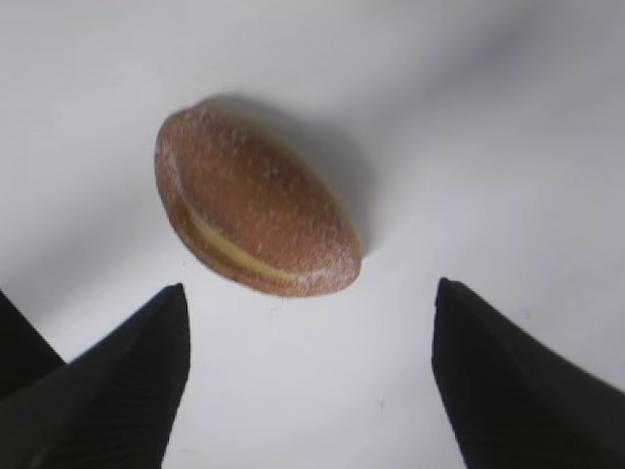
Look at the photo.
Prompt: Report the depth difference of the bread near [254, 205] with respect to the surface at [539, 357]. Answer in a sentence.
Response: Compared with the surface at [539, 357], the bread near [254, 205] is farther from the lens by 102 mm.

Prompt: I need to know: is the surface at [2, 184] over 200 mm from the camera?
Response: Yes

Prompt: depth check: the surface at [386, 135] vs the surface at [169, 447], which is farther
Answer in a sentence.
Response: Depth comparison of the surface at [386, 135] and the surface at [169, 447]: the farther is the surface at [169, 447].

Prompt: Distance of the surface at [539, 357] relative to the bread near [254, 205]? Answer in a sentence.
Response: The straight-line distance between the bread near [254, 205] and the surface at [539, 357] is 123 mm.

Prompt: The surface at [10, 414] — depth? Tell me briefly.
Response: The depth at the surface at [10, 414] is 68 mm.

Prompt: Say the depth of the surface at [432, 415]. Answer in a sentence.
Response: The camera sees the surface at [432, 415] at a depth of 285 mm.

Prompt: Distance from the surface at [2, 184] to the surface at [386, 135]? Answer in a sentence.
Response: The vector from the surface at [386, 135] to the surface at [2, 184] has a length of 209 mm.

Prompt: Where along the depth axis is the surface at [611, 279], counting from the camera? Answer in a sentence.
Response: The image puts the surface at [611, 279] at a depth of 261 mm.

